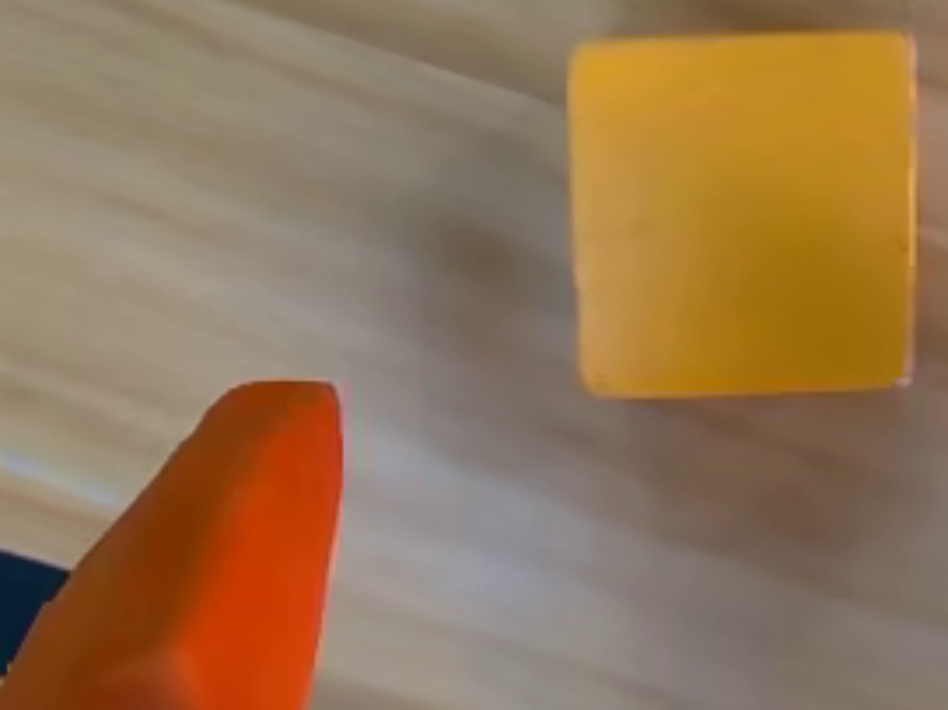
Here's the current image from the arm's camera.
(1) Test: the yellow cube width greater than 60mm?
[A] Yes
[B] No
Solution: [B]
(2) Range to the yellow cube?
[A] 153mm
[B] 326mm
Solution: [A]
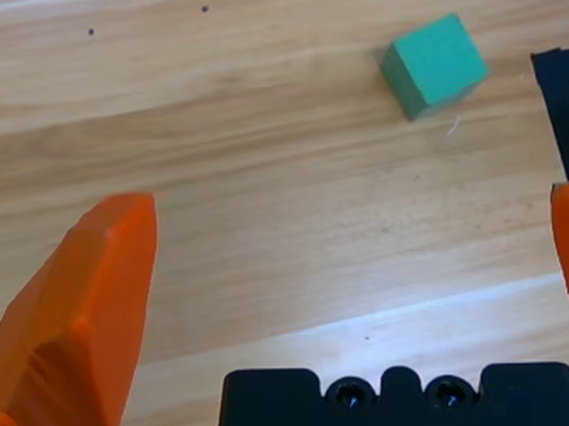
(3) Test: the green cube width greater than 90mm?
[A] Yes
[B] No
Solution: [B]
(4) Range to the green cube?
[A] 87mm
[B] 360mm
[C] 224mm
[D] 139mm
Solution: [B]
